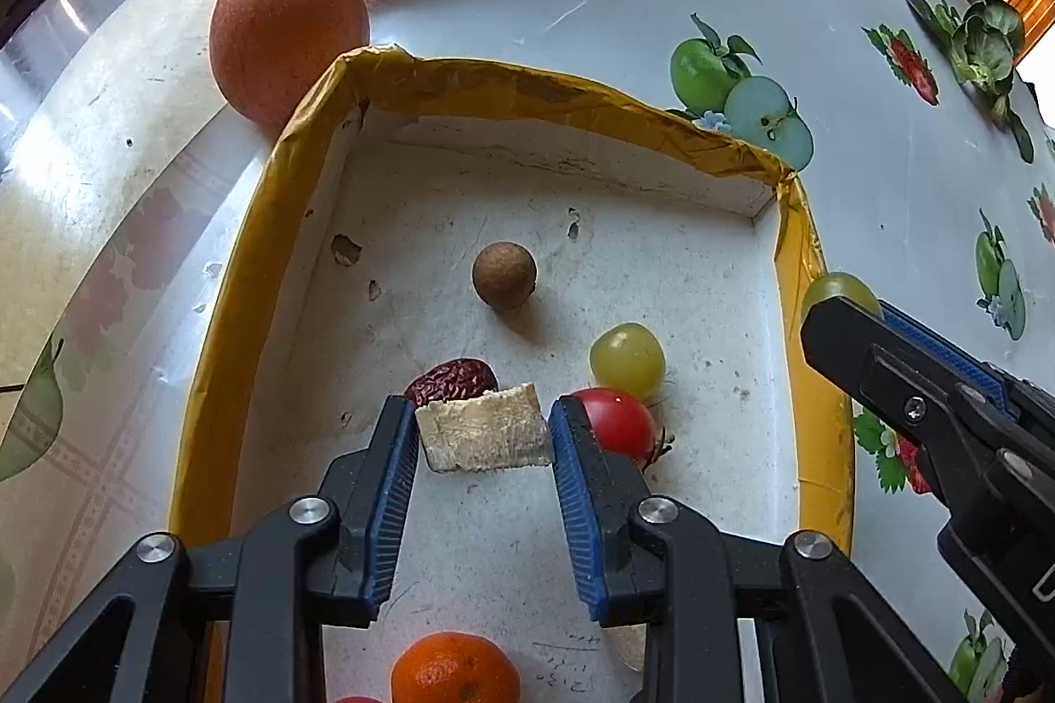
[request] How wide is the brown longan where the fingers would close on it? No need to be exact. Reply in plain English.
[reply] I'd say 0.02m.
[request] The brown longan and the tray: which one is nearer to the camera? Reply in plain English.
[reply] That's the tray.
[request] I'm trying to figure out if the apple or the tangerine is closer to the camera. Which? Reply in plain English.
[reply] The nearer one is the tangerine.
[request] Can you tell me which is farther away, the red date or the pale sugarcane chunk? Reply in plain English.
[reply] The red date, I'd say.
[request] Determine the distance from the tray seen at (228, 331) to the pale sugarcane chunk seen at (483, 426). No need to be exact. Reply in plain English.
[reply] I'd say 0.07m.
